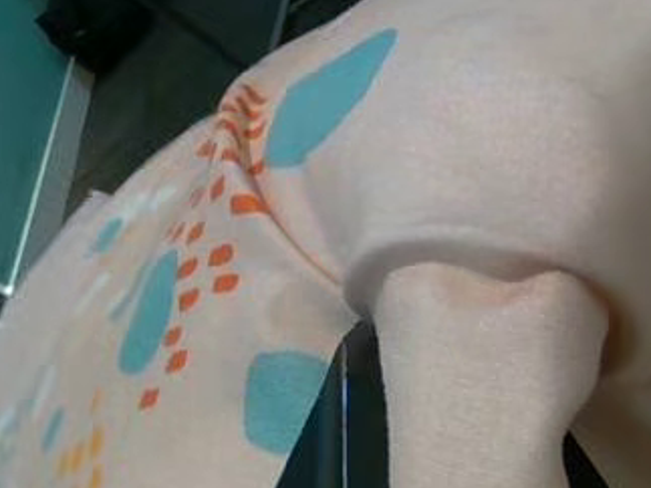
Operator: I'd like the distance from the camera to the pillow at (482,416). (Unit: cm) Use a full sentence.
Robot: The distance between the lens and the pillow at (482,416) is 6.7 cm.
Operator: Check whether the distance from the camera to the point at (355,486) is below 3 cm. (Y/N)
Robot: N.
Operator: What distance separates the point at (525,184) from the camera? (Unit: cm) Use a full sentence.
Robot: The point at (525,184) is at a depth of 7.7 cm.
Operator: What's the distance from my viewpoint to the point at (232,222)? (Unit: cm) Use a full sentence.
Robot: The point at (232,222) appears at a camera distance of 15.1 cm.
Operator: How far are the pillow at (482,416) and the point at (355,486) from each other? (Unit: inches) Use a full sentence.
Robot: Measured point to point, the pillow at (482,416) and the point at (355,486) are 0.5 in apart.
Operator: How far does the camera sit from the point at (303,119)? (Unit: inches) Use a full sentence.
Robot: From the viewpoint of this photo, the point at (303,119) is 5.6 in away.
